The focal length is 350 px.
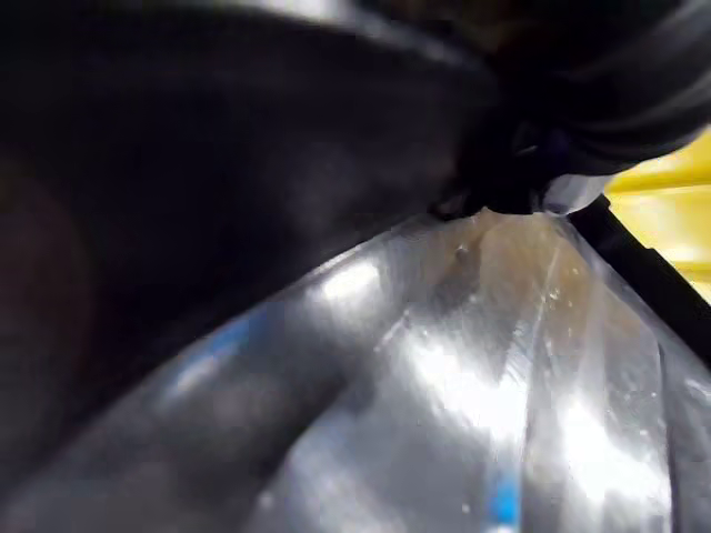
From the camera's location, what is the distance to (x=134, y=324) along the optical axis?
5.5 cm

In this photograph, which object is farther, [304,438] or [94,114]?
[304,438]

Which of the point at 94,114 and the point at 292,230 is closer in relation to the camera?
the point at 94,114

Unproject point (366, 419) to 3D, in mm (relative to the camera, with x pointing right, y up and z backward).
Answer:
(1, -29, -75)

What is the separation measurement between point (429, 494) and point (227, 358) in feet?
0.166

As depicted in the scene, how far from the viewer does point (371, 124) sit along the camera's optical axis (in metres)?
0.060

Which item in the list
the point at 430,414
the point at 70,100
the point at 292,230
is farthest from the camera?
the point at 430,414

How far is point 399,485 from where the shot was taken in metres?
0.071

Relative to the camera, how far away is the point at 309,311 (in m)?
0.070

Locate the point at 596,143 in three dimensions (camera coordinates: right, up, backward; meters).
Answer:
(0.042, 0.025, -0.062)

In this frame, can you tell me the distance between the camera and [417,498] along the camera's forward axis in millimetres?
72

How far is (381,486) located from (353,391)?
1.9 centimetres

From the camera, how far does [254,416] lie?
5.9 cm

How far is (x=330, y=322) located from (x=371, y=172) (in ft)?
0.102

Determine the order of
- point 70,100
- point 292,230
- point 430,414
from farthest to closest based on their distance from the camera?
point 430,414 → point 292,230 → point 70,100

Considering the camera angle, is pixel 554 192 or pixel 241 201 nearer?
pixel 241 201

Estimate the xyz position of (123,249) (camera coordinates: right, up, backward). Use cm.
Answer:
(-3.7, 0.6, -5.4)

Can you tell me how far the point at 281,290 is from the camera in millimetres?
69

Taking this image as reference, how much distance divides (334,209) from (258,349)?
0.098 ft

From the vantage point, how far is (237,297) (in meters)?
0.062

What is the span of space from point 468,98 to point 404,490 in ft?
0.251

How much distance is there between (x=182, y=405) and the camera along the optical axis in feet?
0.179
